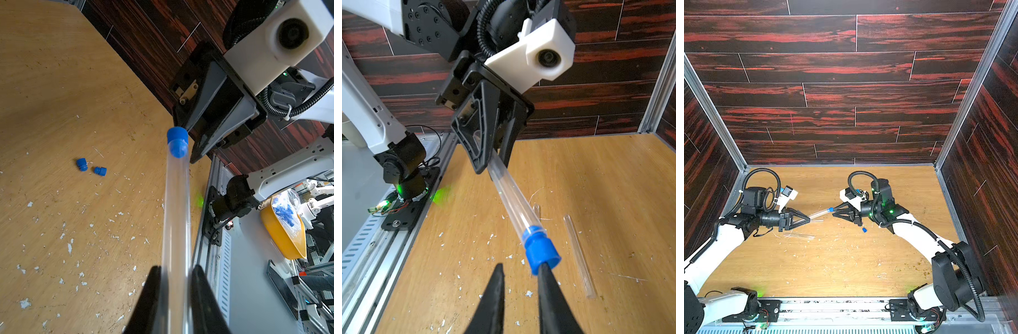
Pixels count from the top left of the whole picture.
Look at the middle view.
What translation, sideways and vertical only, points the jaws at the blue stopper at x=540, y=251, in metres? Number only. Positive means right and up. [0.012, 0.008]
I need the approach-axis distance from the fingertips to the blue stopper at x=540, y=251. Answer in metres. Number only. 0.005
